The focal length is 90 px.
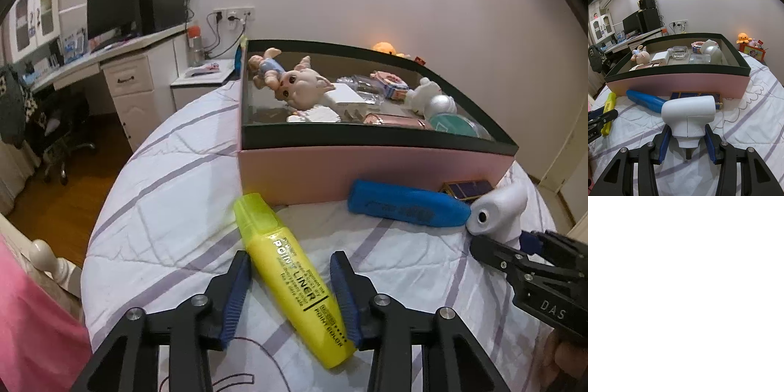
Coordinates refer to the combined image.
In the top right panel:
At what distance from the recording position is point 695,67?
0.112 metres

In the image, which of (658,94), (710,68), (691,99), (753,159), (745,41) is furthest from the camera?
(745,41)

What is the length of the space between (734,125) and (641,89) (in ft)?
0.534

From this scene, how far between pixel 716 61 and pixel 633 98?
0.181 metres

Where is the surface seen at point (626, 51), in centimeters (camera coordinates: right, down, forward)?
(-129.7, -105.9, 156.7)

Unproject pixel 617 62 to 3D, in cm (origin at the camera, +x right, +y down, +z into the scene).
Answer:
(-131.4, -71.0, 132.6)

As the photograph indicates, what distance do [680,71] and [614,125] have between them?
153mm

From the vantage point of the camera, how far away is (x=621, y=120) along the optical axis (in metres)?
0.136

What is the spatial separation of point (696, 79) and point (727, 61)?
0.135m

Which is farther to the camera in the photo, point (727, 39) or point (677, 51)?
point (677, 51)

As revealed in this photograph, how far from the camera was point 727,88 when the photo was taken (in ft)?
0.420

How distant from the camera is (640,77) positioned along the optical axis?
0.438ft

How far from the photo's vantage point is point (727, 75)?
11.2 cm

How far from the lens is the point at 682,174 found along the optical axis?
8.0cm

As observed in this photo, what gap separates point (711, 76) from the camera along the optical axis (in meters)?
0.117

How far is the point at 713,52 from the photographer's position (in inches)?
6.70

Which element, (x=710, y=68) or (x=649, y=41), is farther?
(x=649, y=41)
